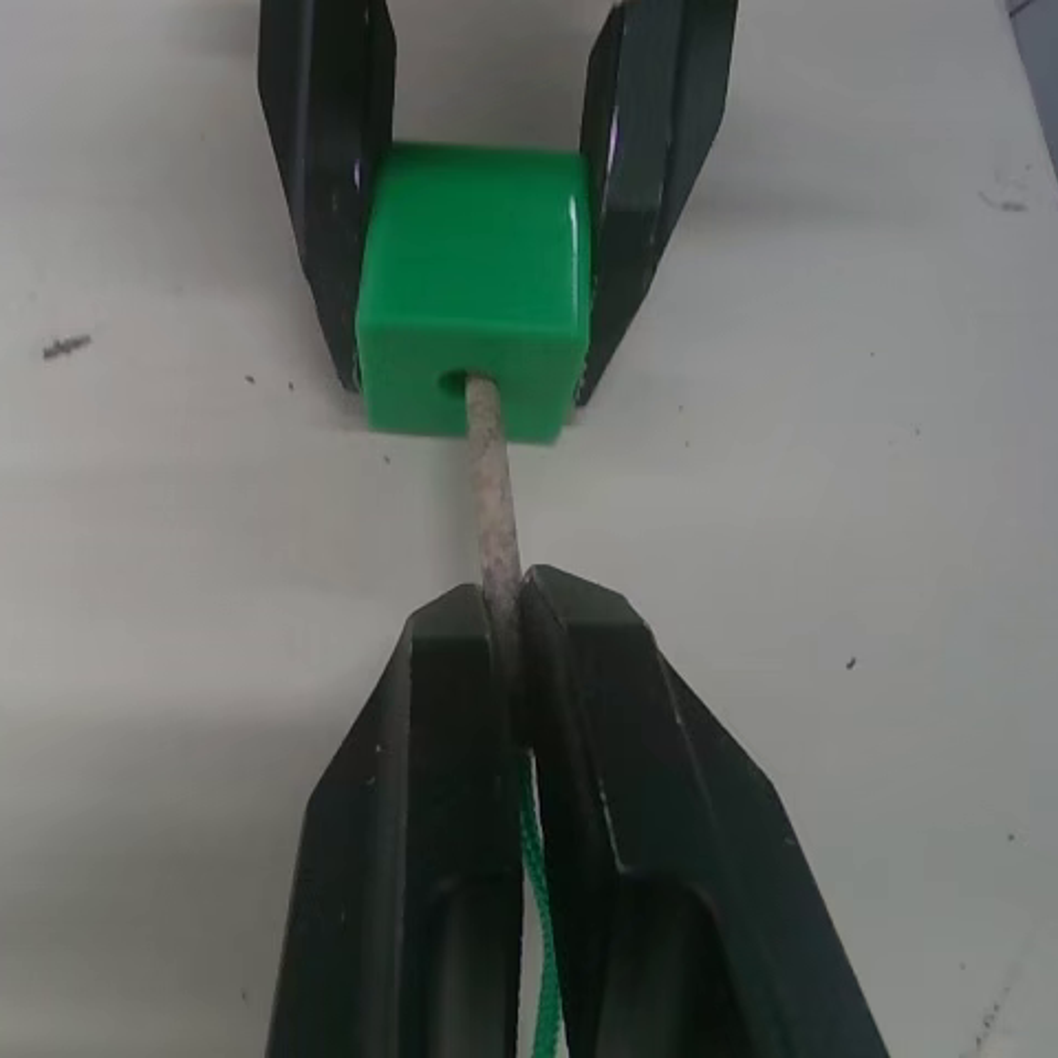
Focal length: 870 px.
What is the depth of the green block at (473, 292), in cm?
10.3
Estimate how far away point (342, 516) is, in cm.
12.0
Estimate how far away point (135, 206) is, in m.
0.140
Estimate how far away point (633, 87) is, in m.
0.103
